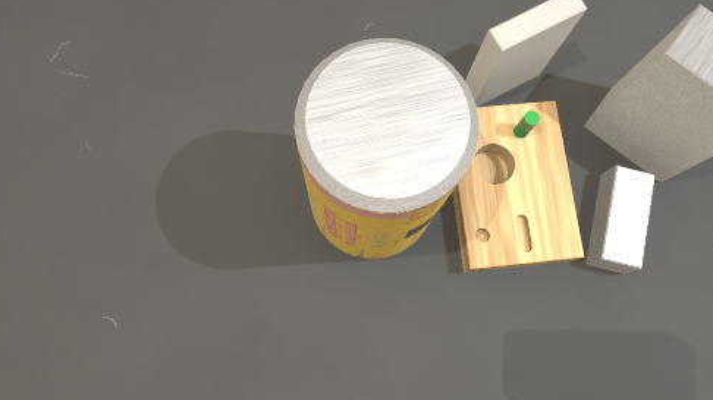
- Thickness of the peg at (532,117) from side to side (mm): 8
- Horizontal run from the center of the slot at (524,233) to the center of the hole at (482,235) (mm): 22
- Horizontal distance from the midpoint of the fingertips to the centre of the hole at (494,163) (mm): 142
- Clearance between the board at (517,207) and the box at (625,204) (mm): 7
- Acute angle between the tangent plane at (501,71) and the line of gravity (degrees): 0
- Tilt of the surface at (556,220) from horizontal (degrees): 0
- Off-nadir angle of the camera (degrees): 14
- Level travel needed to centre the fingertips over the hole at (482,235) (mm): 105
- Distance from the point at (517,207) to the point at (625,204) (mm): 57
